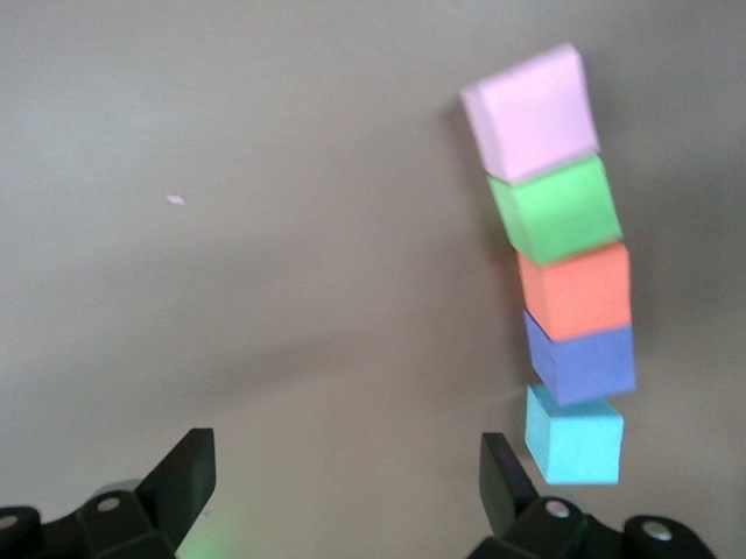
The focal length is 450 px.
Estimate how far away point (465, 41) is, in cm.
31.6
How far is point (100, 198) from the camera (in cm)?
35.0
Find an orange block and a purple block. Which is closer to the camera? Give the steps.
Orange block: pixel (576, 296), depth ≈ 32.3 cm
Purple block: pixel (529, 111), depth ≈ 27.5 cm
Comparison: 27.5 < 32.3
Answer: purple block
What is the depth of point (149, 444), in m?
0.433
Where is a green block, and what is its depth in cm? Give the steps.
Location: (557, 214)
Endpoints: (546, 174), (568, 256)
Size in pixels = √((568 − 546)² + (256 − 174)²) = 85 px
Actual size ≈ 5.9 cm
Depth = focal length × actual size ÷ size in pixels = 450 × 5.9 ÷ 85 = 31.2 cm
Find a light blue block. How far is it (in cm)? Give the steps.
Location: (574, 441)
Endpoints: (525, 433), (621, 437)
Size in pixels = √((621 − 525)² + (437 − 433)²) = 96 px
Actual size ≈ 8.3 cm
Depth = focal length × actual size ÷ size in pixels = 450 × 8.3 ÷ 96 = 38.9 cm
